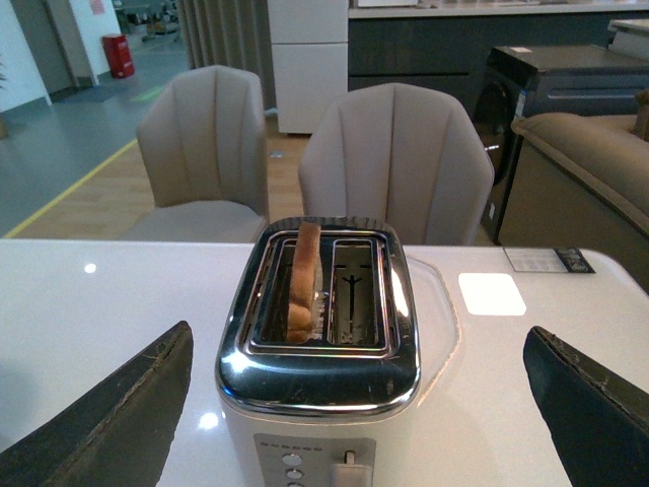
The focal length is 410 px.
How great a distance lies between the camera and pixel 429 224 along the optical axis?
115.7 cm

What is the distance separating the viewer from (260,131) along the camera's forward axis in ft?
4.32

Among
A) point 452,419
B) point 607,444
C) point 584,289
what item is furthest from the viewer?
point 584,289

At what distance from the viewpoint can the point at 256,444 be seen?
0.929 ft

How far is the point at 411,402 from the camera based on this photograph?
0.895 feet

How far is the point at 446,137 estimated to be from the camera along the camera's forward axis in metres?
1.06

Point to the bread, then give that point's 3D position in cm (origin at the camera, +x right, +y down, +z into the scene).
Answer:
(302,278), at (-1.7, 2.4, 32.2)

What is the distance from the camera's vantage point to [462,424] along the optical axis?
1.478 ft

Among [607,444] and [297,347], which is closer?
[607,444]

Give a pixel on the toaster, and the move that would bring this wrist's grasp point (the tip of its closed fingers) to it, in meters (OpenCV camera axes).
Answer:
(320, 380), offset (-0.010, 0.068, 0.175)

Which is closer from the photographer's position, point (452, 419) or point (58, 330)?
point (452, 419)

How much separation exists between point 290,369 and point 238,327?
0.06 metres

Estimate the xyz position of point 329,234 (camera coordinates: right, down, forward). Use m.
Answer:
(0.005, -0.014, 0.426)

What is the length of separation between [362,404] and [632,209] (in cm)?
118.0

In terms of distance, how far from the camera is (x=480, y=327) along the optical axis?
575mm

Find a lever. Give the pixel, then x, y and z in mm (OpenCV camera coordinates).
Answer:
(346, 464), at (16, 156, 289)

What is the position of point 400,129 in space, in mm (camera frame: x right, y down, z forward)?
(206, -323, 1097)

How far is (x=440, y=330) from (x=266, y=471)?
341mm

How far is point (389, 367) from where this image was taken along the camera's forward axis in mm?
284

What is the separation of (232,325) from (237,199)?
1.21m
